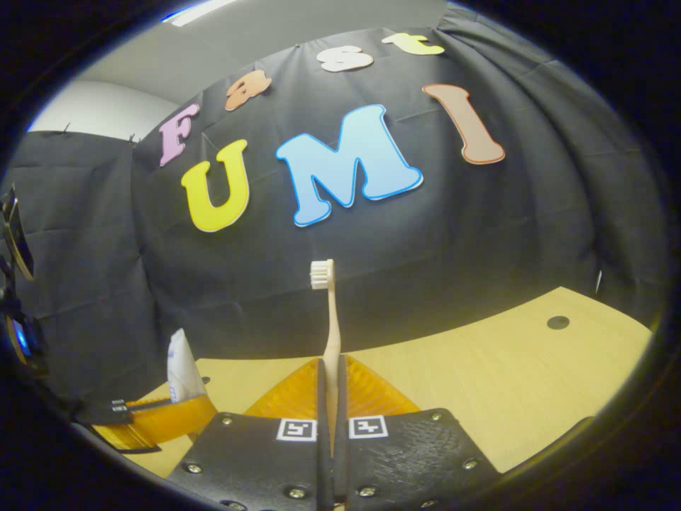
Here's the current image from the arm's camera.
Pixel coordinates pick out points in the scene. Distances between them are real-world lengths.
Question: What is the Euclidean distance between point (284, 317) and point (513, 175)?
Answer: 77 cm

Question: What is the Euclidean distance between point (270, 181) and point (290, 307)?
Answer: 41 cm

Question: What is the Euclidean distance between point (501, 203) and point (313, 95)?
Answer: 62 cm

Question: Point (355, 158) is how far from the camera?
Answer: 51 cm

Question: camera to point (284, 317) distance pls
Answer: 63 cm

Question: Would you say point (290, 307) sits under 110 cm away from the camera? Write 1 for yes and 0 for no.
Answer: 1

